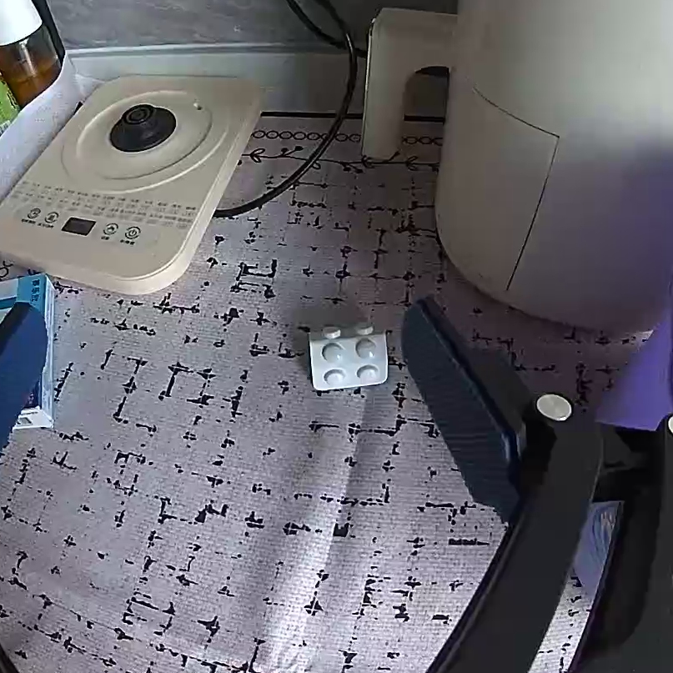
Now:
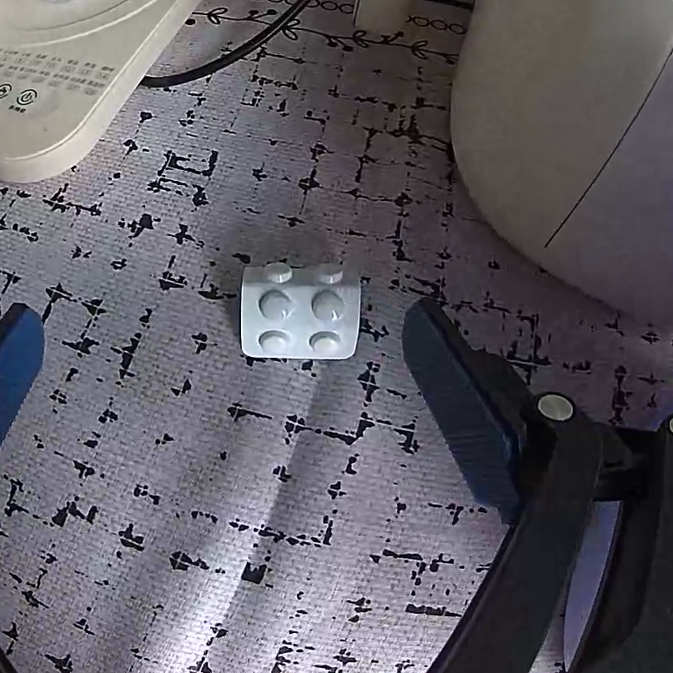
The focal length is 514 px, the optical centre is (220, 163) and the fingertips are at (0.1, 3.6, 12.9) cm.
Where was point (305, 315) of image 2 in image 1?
[352, 356]
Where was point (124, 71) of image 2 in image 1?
[203, 208]
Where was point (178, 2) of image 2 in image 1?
[232, 150]
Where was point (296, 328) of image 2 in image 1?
[347, 366]
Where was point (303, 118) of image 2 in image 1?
[333, 228]
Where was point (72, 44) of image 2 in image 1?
[158, 190]
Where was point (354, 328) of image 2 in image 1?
[385, 361]
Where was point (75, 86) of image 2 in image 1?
[169, 222]
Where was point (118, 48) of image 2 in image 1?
[195, 192]
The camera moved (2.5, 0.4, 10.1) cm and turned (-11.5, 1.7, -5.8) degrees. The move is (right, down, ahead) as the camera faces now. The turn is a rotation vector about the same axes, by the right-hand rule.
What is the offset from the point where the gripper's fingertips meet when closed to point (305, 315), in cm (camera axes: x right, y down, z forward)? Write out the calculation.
Match in image 1: (352, 356)
Lens distortion: too large to triangulate
Depth by eye ~ 16.9 cm
Right of the camera ~ 2.9 cm
Down from the camera ~ 5.2 cm
Offset = (right, down, depth) - fingertips = (2.9, 5.2, 16.9) - (0.1, 3.6, 12.9) = (2.8, 1.6, 4.0) cm
Would the fingertips close on that exact spot? no
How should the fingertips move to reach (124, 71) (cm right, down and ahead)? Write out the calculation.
Match in image 1: (203, 208)
Lens distortion: small
Corrected for the turn = (203, 208) rotated by (11.5, -1.7, 5.8) degrees = (188, 102)
Parallax in x = 188 - 124 = 64 px
Pixels from centre = 188 - 220 = -32 px
Depth = (focal length * move right - pixels from centre * move ahead) / parallax = (514 * 2.5 - (-32) * 10.1) / 64 = (1285 - (-323.2)) / 64 = 1608.2 / 64 = 25.1 cm
Right of the camera ~ -4.8 cm
Down from the camera ~ -4.6 cm
Offset = (right, down, depth) - fingertips = (-4.8, -4.6, 25.1) - (0.1, 3.6, 12.9) = (-4.9, -8.2, 12.2) cm
Would the fingertips close on that exact spot? no
